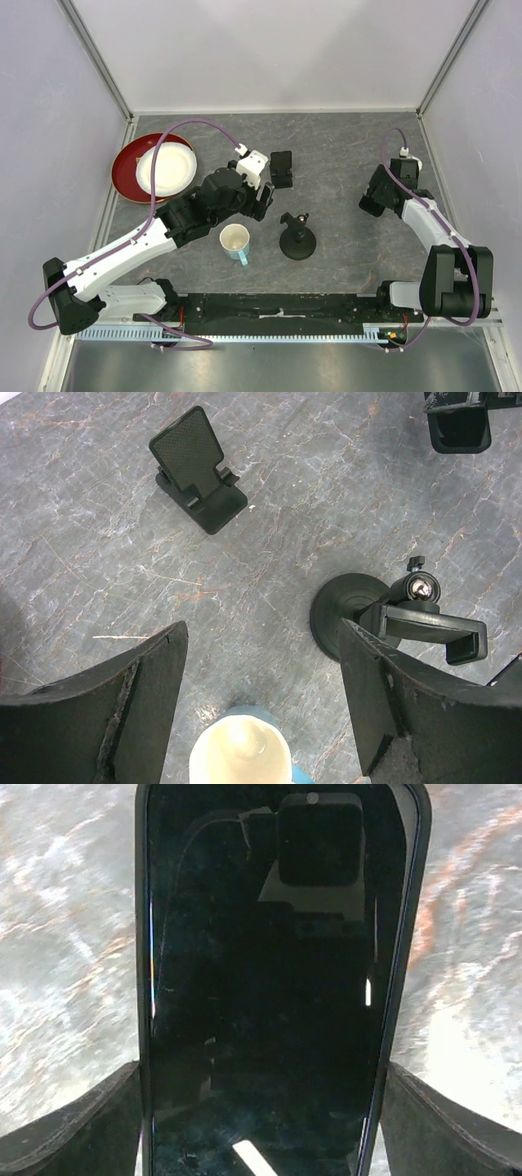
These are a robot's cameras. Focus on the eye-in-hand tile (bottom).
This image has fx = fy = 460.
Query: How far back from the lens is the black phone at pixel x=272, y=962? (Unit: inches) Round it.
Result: 5 inches from the camera.
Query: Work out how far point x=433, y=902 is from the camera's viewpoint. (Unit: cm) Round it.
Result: Point x=433, y=902 sits about 19 centimeters away.
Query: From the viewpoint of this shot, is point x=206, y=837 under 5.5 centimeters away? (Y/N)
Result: N
